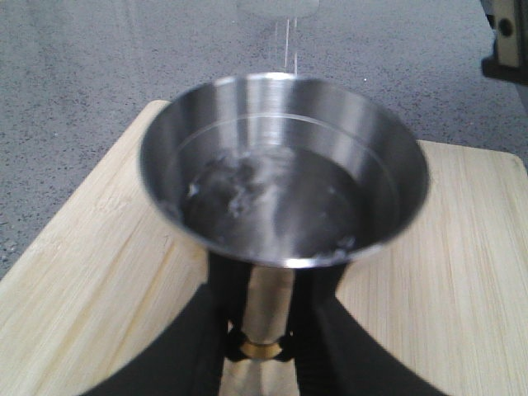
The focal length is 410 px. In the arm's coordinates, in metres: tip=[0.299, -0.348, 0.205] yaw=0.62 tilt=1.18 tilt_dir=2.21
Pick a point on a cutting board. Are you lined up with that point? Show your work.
Cutting board: pixel (107, 275)
Where the gripper would land if lowered straight down: (263, 296)
Error right in the picture: about -0.078 m
Error up in the picture: about 0.054 m
Picture right, in the arm's axes = (cos(yaw), sin(yaw)) = (cos(0.62), sin(0.62)) = (0.814, 0.581)
Picture up, in the arm's axes = (-sin(yaw), cos(yaw)) = (-0.581, 0.814)
Move = error right * picture right + error up * picture up = -0.078 * (0.814, 0.581) + 0.054 * (-0.581, 0.814) = (-0.095, -0.001) m
Goal = tip + move = (0.299, -0.348) + (-0.095, -0.001) = (0.204, -0.349) m
Distance to move = sqrt((-0.095)^2 + (-0.001)^2) = 0.095 m
Lined up (within 0.02 m)? 0.095 >= 0.02, so no
